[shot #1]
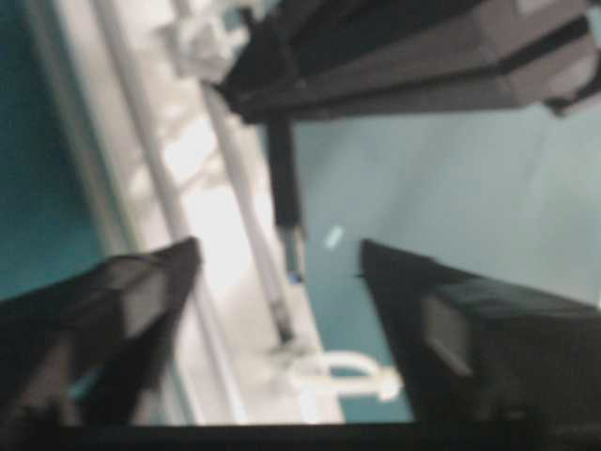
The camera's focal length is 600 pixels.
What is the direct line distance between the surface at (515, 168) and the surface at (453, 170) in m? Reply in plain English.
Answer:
Straight-line distance, the surface at (515, 168) to the surface at (453, 170): 0.072 m.
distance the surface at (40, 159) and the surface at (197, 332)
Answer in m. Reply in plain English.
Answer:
The 3D distance between the surface at (40, 159) and the surface at (197, 332) comes to 0.077 m.
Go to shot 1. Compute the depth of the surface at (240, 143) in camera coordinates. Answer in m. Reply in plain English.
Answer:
The surface at (240, 143) lies at roughly 0.217 m from the camera.
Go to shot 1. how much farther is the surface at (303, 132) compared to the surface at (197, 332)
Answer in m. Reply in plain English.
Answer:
Along the optical axis, the surface at (303, 132) is offset behind the surface at (197, 332) by 0.078 m.
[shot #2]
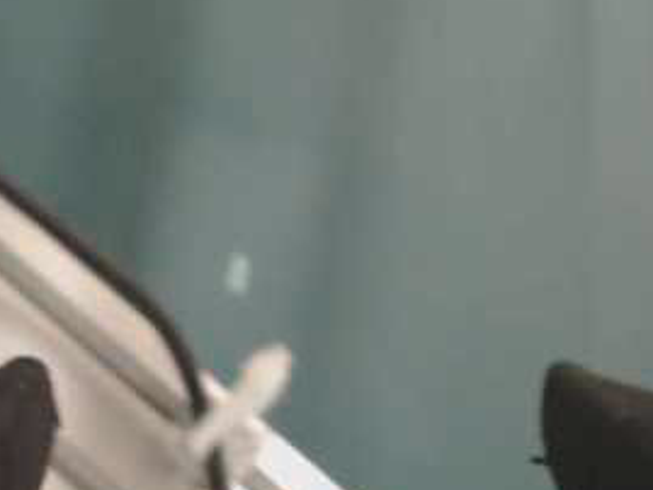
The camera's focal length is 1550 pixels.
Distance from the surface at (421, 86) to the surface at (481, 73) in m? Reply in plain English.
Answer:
In the real scene, the surface at (481, 73) and the surface at (421, 86) are separated by 0.026 m, point to point.
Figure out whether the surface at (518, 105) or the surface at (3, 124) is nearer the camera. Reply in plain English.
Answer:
Out of the surface at (3, 124) and the surface at (518, 105), closest to the camera is the surface at (3, 124).
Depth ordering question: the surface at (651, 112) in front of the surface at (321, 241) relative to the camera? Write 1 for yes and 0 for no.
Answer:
0
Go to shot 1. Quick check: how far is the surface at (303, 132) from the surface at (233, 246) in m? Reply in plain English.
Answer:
The actual distance between the surface at (303, 132) and the surface at (233, 246) is close to 0.086 m.
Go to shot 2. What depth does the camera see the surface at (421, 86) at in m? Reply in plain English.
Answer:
Looking through the camera, the surface at (421, 86) is about 0.509 m away.
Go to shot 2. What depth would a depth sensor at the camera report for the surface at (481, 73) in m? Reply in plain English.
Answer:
The surface at (481, 73) sits 0.522 m from the camera.
